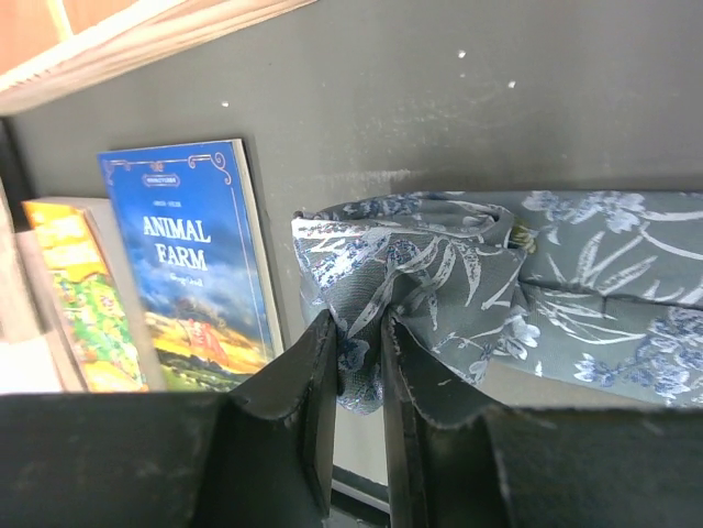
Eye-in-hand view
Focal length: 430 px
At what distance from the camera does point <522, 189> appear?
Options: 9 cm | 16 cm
16 cm
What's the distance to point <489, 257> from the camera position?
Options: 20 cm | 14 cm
14 cm
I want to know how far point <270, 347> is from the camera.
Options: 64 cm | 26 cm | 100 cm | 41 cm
26 cm
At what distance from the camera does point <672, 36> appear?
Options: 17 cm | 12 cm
12 cm
